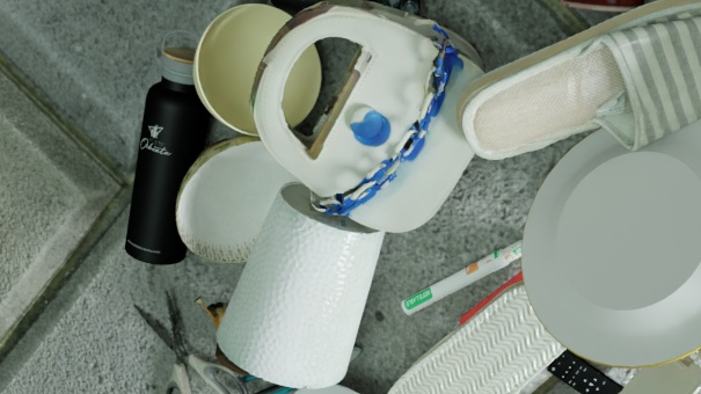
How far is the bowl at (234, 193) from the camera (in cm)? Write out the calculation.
Opposite edges: (260, 140), (193, 254)
True size parallel to the image plane ≈ 12.7 cm
Size in the image = √((260 − 193)² + (254 − 140)²) = 132 px
Focal length ≈ 1060 px
Distance from the camera = focal length × true size / size in the image = 1060 × 12.7 / 132 = 102.0 cm
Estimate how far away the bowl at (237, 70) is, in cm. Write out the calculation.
Opposite edges: (256, 3), (256, 136)
True size parallel to the image plane ≈ 12.3 cm
Size in the image = 136 − 3 = 133 px
Distance from the camera = focal length × true size / size in the image = 1060 × 12.3 / 133 = 98.0 cm
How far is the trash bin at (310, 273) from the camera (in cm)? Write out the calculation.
Opposite edges: (341, 215), (267, 381)
True size parallel to the image plane ≈ 17.4 cm
Size in the image = √((341 − 267)² + (381 − 215)²) = 182 px
Distance from the camera = focal length × true size / size in the image = 1060 × 17.4 / 182 = 101.3 cm
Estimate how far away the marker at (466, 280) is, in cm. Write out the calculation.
Opposite edges: (401, 309), (521, 247)
True size parallel to the image plane ≈ 13.2 cm
Size in the image = √((521 − 401)² + (309 − 247)²) = 135 px
Distance from the camera = focal length × true size / size in the image = 1060 × 13.2 / 135 = 103.6 cm
